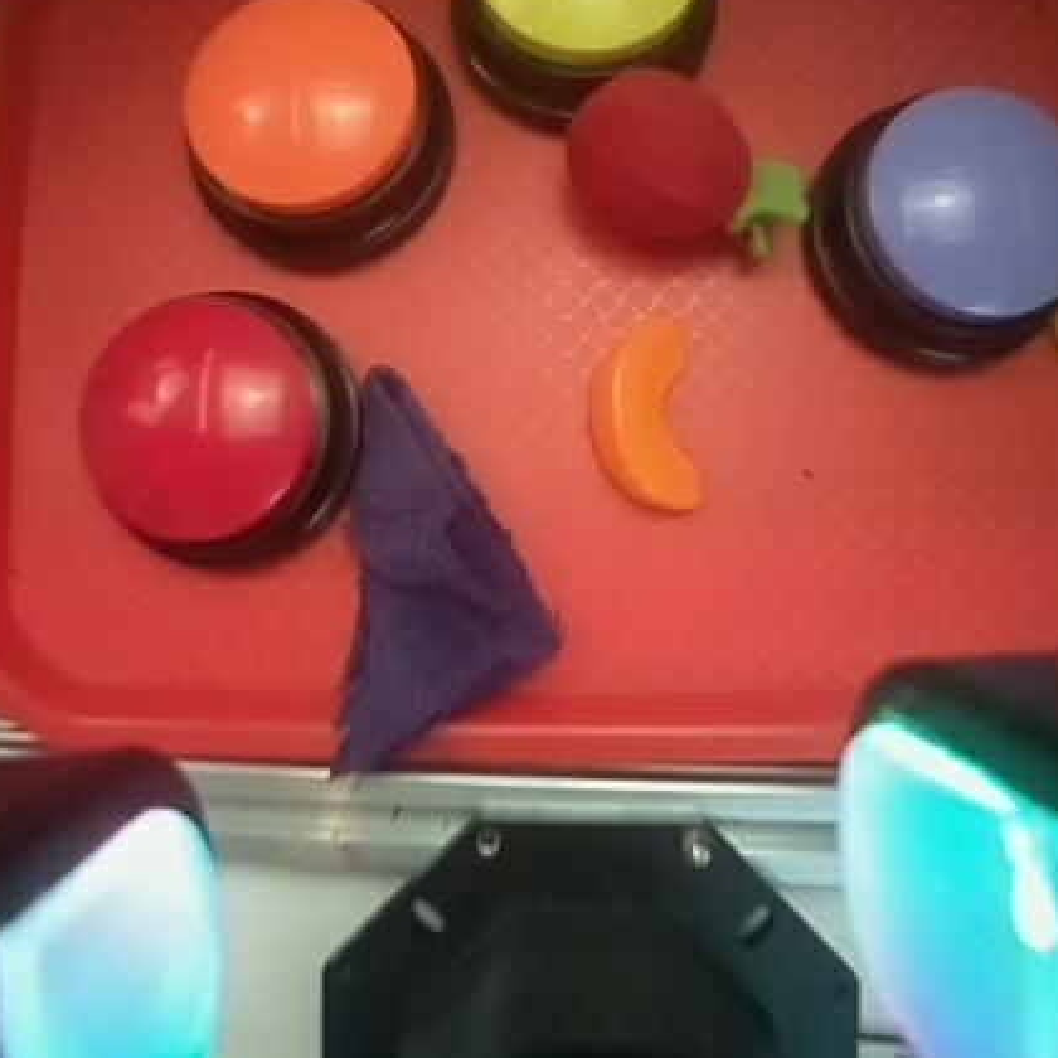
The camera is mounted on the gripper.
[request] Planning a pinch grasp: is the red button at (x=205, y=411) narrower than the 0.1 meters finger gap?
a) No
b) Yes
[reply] b)
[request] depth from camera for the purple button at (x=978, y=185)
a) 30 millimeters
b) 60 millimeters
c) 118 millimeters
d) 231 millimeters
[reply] d)
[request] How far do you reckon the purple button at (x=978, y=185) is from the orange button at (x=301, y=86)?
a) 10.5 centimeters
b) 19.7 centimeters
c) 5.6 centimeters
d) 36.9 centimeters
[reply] b)
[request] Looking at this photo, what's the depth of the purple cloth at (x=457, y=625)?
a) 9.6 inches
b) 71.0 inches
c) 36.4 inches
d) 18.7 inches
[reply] a)
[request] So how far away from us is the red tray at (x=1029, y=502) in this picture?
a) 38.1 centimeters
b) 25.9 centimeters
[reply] b)
